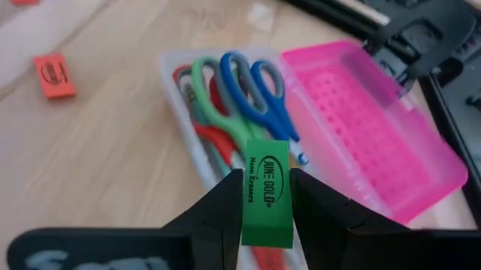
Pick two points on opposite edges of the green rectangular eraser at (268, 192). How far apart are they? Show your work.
Actual size: about 4.6 cm
Edges: (266, 247), (271, 140)
Size in the image = sqrt((271 - 266)^2 + (247 - 140)^2) = 107 px
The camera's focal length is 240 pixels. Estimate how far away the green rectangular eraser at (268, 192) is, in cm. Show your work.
Depth = focal length * actual size / size in the image = 240 * 4.6 / 107 = 10.3 cm
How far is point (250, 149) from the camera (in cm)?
11.1
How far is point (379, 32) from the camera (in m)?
0.352
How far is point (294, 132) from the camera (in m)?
0.218
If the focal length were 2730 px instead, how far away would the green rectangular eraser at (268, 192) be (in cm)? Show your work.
Depth = focal length * actual size / size in the image = 2730 * 4.6 / 107 = 117.4 cm
